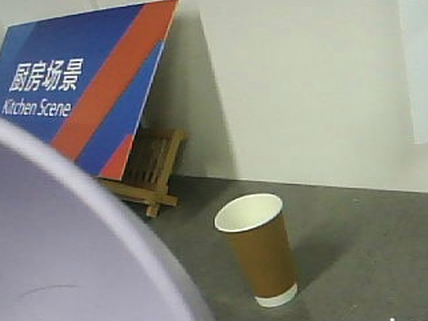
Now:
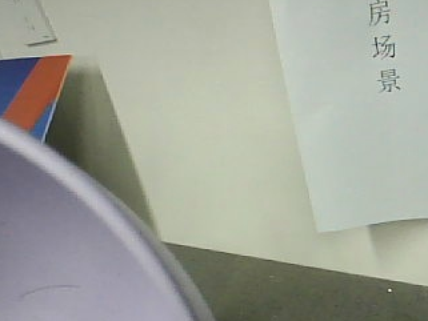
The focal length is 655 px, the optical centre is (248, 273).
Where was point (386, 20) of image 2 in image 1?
out of view
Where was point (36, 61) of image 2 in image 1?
[140, 8]
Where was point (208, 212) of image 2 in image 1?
[293, 146]
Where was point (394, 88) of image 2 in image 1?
out of view
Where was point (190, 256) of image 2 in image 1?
[270, 190]
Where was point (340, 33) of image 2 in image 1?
out of view
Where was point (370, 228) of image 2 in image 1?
out of view
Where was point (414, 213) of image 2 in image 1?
out of view
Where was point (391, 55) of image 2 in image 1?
out of view
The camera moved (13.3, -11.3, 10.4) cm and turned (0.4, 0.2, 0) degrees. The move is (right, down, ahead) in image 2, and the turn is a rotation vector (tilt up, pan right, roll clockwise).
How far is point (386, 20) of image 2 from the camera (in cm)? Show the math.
Same point in image 1: out of view, so can't triangulate
Depth by eye ≈ 60.9 cm
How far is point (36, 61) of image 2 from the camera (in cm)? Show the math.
Same point in image 1: (140, 8)
Lens distortion: small
With the camera's turn undone = (140, 8) rotated by (-0.4, -0.2, 0) degrees = (138, 13)
Disparity in x = 138 − 36 = 102 px
Pixels from centre = 138 − 248 = -110 px
Depth = (focal length × move right − pixels from centre × move ahead) / disparity = (655 × 13.3 − (-110) × 10.4) / 102 = (8711.5 − (-1144)) / 102 = 9855.5 / 102 = 96.6 cm
